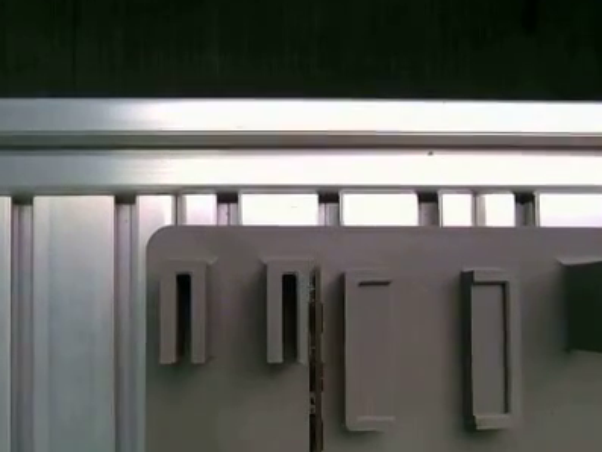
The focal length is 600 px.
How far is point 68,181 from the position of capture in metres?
0.230

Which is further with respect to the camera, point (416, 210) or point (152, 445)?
point (416, 210)

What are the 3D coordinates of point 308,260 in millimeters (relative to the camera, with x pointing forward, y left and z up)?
(229, -3, -13)

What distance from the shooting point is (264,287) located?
22.6cm

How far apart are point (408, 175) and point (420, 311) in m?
0.054

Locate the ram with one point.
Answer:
(316, 390)

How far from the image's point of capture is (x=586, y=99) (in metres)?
1.141

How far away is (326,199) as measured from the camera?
9.52 inches

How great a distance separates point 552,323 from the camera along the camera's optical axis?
0.769 feet

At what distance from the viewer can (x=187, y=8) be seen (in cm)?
107.8

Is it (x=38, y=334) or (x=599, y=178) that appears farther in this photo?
(x=599, y=178)

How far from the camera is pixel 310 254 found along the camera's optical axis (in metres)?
0.229

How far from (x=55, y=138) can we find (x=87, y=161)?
0.60 inches

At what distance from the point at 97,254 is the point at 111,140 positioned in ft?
0.147

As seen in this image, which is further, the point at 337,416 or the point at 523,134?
the point at 523,134

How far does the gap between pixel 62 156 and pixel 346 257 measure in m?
0.116

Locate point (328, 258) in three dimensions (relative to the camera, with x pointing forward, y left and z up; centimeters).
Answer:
(23.0, -1.0, -1.3)

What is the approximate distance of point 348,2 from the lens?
1.109 metres
